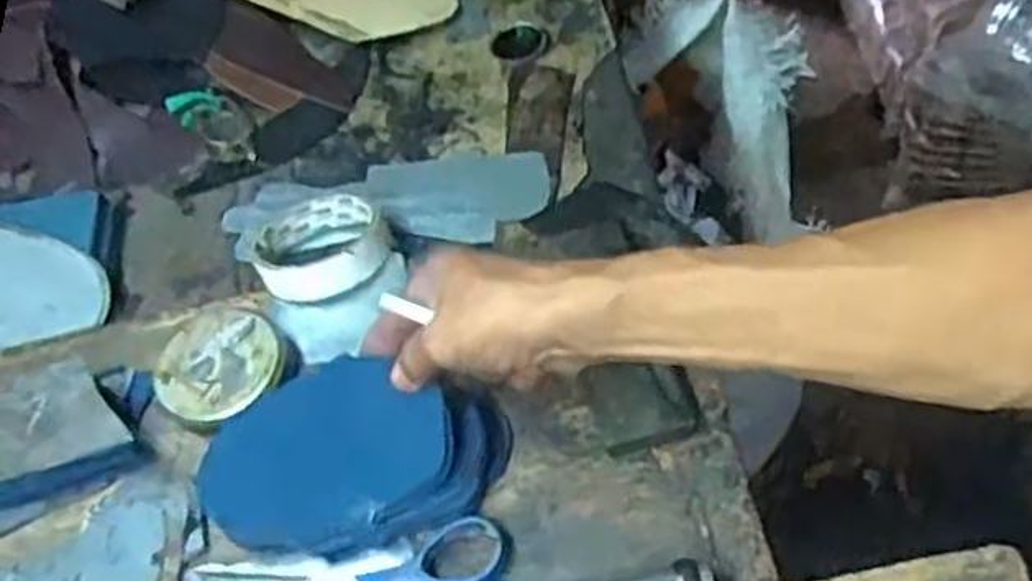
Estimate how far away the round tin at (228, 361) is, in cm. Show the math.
Edge pixels: (164, 410), (269, 320)
Real span ~ 8.1 cm
Span in the image = sqrt((269 - 164)**2 + (410 - 320)**2) = 138 px
Focal length ~ 1020 px
Distance from the camera = focal length * real span / span in the image = 1020 * 8.1 / 138 = 59.9 cm
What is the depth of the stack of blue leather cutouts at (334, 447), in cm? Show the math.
Edge pixels: (206, 517), (494, 403)
Real span ~ 16.7 cm
Span in the image = sqrt((494 - 206)**2 + (517 - 403)**2) = 310 px
Distance from the camera = focal length * real span / span in the image = 1020 * 16.7 / 310 = 54.9 cm
